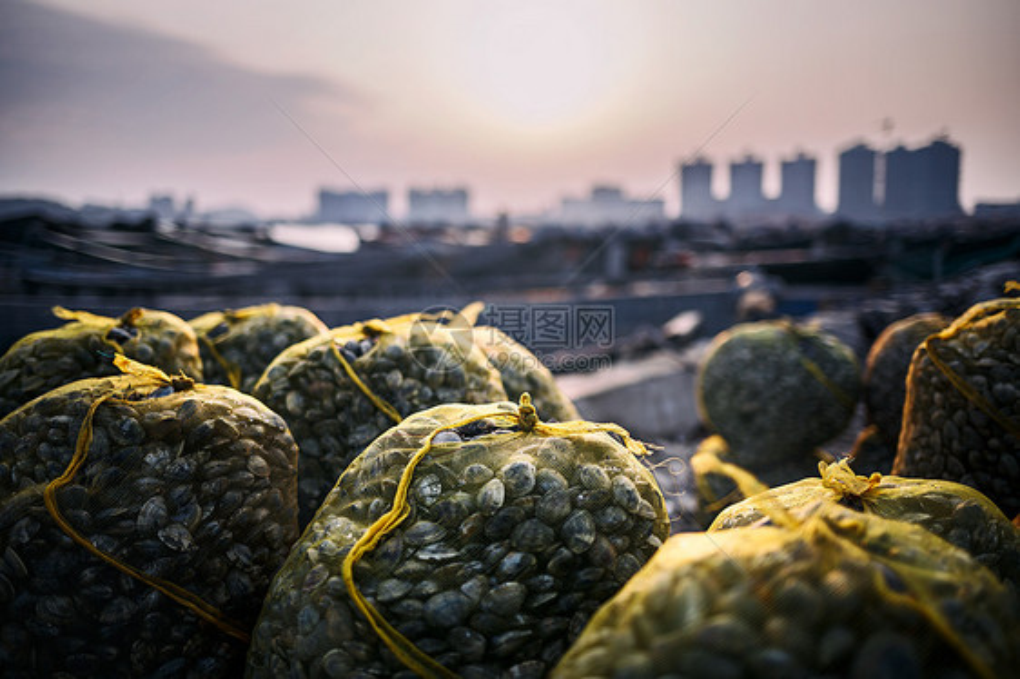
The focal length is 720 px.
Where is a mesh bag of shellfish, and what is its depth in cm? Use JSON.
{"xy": [369, 389], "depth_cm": 120.2}
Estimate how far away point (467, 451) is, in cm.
110.2
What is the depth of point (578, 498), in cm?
108.7
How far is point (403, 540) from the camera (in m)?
1.08
